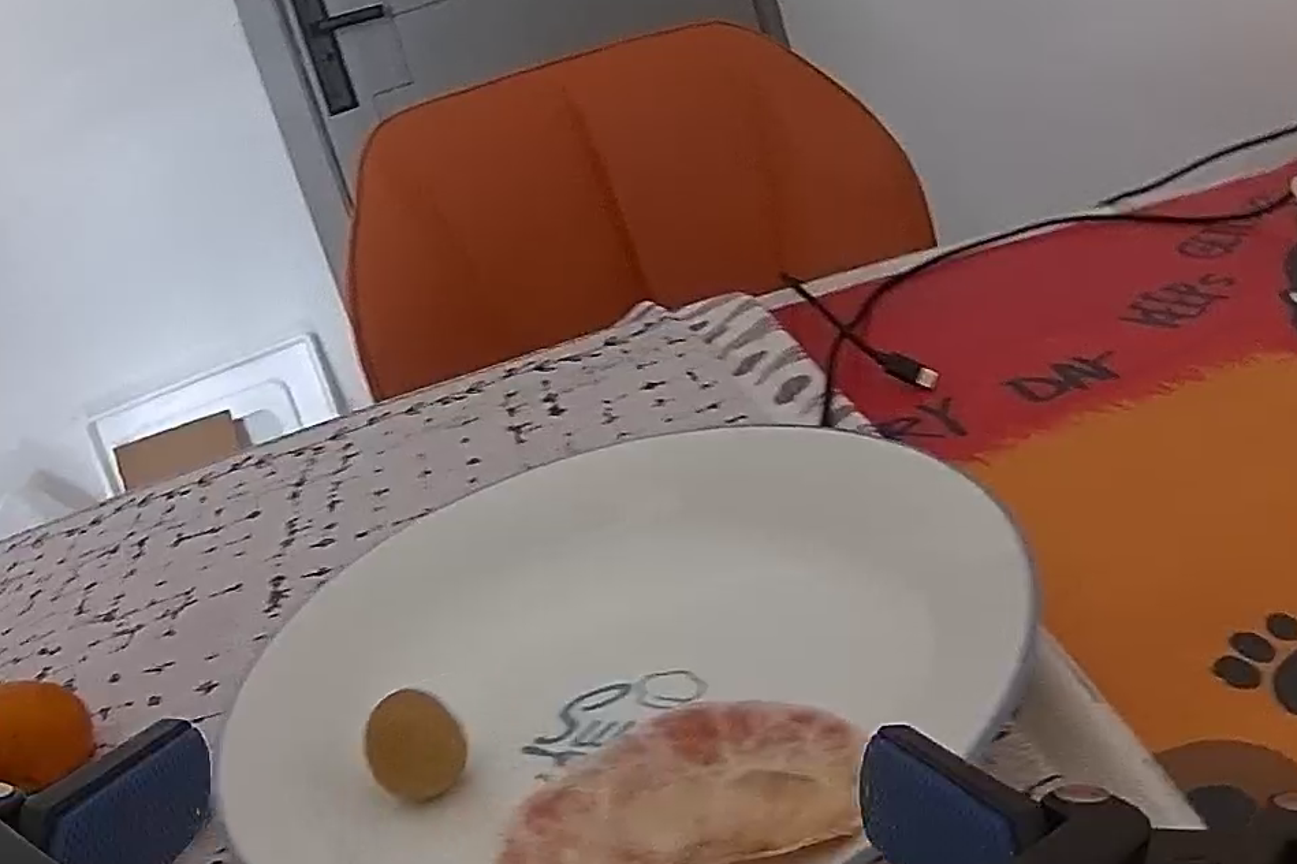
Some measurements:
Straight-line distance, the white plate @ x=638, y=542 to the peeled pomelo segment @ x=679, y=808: 12.1 centimeters.
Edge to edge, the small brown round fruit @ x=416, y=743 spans 2.9 centimeters.
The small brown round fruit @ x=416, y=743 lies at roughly 25.2 centimeters from the camera.
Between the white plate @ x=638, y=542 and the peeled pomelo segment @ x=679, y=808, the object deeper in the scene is the white plate.
